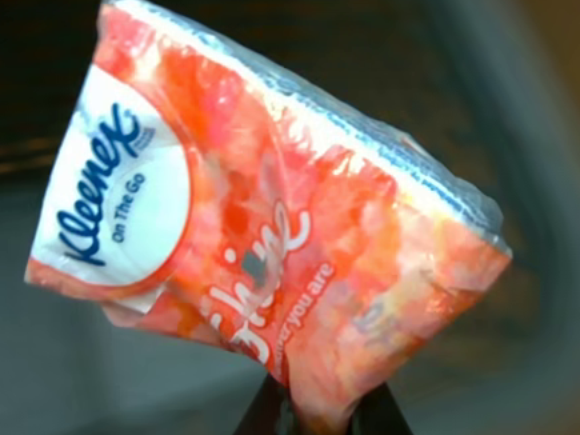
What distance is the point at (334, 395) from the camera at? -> Approximately 7.3 cm.
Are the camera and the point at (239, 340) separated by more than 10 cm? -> Nope.
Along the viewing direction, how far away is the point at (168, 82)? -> Approximately 7.7 cm.
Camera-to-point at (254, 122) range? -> Approximately 7.3 cm.
